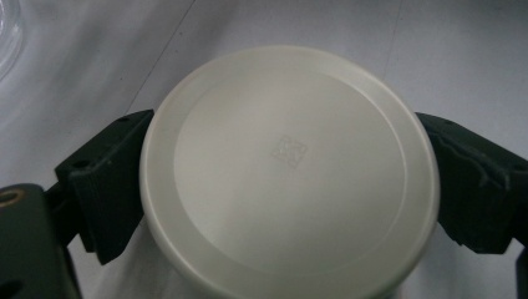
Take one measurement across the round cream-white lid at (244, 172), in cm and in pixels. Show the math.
Physical size ≈ 7.8 cm
Opposite edges: (141, 172), (436, 172)
Size in pixels = 436 - 141 = 295 px
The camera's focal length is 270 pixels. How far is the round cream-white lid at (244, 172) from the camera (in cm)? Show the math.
Distance = focal length · physical size / size in pixels = 270 · 7.8 / 295 = 7.1 cm
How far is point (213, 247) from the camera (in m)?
0.064
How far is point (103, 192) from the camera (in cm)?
6.5
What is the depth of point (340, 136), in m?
0.077
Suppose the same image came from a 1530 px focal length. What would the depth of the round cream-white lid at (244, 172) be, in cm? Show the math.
Distance = focal length · physical size / size in pixels = 1530 · 7.8 / 295 = 40.5 cm
